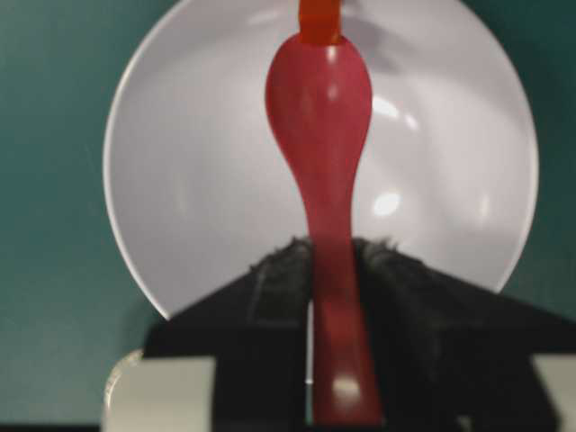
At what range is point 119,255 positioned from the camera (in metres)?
0.292

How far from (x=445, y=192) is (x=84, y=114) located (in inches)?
6.65

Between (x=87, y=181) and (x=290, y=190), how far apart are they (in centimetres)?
10.1

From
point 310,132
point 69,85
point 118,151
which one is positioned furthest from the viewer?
point 69,85

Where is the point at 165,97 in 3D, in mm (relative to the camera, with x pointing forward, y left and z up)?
(223, 46, 49)

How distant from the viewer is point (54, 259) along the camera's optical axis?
296 millimetres

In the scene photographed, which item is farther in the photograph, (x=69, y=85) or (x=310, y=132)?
(x=69, y=85)

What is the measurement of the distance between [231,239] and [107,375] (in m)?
0.115

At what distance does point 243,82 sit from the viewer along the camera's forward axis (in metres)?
0.243

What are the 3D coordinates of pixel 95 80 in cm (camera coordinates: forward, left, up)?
(27.1, 8.7, 6.7)

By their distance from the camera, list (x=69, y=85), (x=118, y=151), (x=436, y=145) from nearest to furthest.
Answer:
(x=118, y=151)
(x=436, y=145)
(x=69, y=85)

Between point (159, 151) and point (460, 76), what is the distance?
11.8 cm

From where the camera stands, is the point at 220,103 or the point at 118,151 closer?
the point at 118,151

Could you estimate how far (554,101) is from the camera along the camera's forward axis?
255mm

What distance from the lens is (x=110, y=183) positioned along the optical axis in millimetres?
213

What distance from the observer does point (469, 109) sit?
8.66 inches

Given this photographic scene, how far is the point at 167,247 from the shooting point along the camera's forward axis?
0.770 ft

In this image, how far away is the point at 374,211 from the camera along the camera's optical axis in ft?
0.857

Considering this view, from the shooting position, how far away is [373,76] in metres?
0.243

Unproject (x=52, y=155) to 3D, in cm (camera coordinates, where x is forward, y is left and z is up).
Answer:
(28.3, 11.2, 3.4)

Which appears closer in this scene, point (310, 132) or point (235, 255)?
point (310, 132)

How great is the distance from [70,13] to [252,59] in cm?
9.3

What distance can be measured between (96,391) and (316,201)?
213 millimetres
